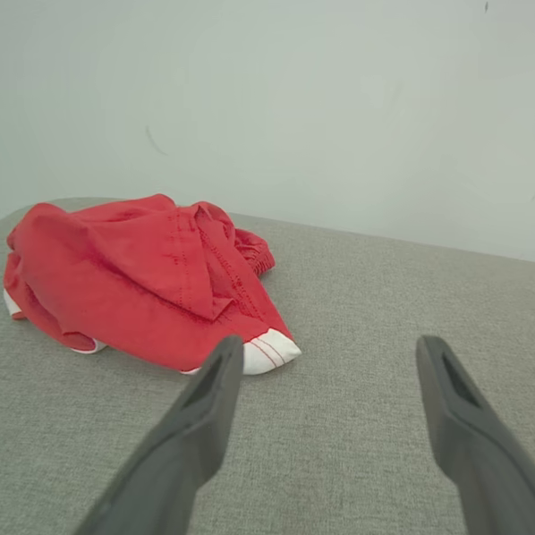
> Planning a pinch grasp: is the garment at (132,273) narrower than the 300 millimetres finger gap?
yes
